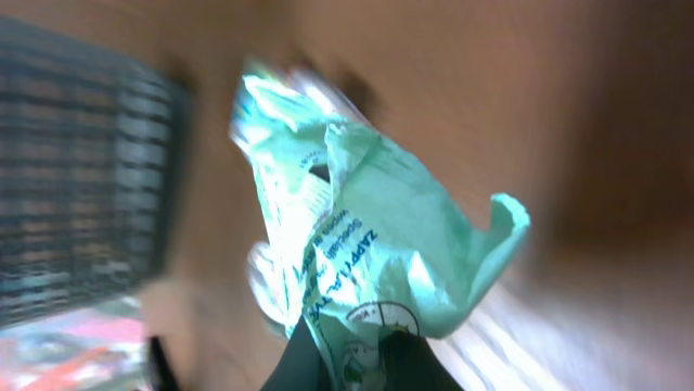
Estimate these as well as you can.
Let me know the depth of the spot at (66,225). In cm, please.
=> Around 44.6 centimetres.
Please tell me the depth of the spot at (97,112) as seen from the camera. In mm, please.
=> Around 416 millimetres.
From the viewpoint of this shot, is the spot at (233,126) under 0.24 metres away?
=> No.
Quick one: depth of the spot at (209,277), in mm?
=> Around 459 millimetres.
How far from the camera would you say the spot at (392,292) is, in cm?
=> Around 8.2 centimetres.
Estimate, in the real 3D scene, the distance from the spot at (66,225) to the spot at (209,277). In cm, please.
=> Around 19.3 centimetres.
